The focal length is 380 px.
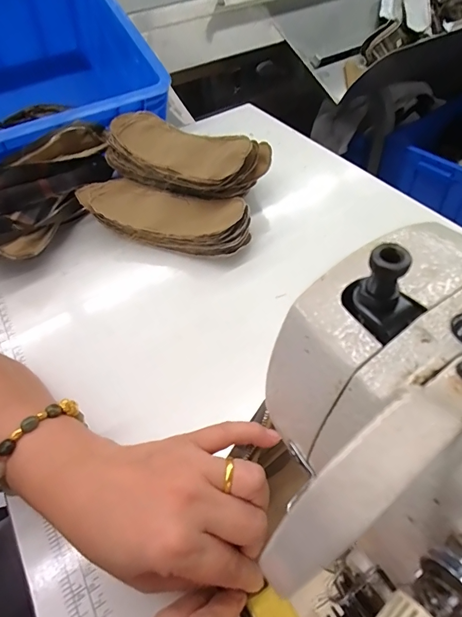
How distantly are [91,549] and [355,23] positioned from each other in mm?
1342

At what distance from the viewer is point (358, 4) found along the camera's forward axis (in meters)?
1.057

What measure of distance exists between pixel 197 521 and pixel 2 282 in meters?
0.364

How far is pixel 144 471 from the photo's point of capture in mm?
225

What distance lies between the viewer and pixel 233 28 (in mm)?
949

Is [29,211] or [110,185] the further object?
[110,185]

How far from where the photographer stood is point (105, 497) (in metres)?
0.218

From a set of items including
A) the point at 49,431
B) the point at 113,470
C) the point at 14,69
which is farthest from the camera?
the point at 14,69

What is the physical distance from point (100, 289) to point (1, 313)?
104 millimetres

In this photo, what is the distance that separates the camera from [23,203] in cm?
42.6

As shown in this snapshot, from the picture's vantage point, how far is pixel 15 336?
391mm

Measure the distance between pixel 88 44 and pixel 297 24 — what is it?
54.9cm

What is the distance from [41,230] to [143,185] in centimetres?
13.8

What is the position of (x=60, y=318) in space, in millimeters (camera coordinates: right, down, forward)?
(-185, 10, 411)

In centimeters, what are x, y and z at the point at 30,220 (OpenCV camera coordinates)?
(-23.1, -10.2, 43.4)

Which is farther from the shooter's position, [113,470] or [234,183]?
[234,183]

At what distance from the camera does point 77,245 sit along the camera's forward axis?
0.464 metres

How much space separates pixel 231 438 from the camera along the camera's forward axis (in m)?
0.242

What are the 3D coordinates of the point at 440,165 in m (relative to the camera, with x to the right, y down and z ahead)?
(0.595, -0.405, 1.071)

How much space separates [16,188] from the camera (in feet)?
1.377

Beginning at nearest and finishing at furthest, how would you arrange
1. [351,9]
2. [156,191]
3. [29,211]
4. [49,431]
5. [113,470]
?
[113,470] < [49,431] < [29,211] < [156,191] < [351,9]

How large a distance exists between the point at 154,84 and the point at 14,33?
381 millimetres

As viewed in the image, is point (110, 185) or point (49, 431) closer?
point (49, 431)
